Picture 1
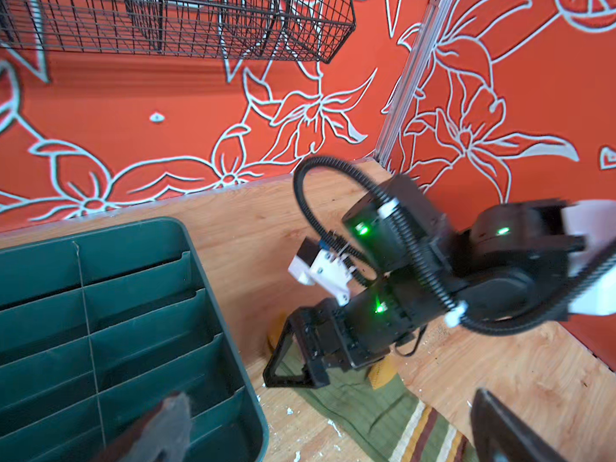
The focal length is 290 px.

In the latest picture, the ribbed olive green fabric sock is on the right.
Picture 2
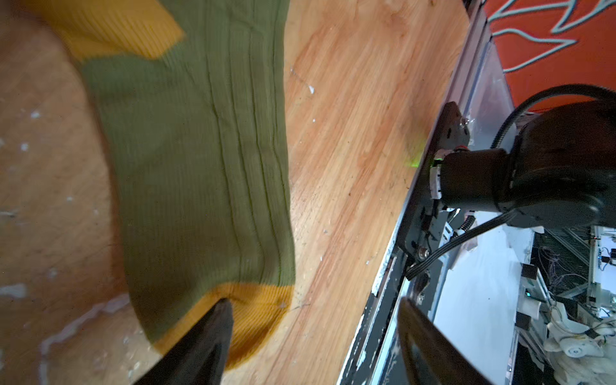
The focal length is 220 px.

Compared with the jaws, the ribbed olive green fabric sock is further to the left in the image.
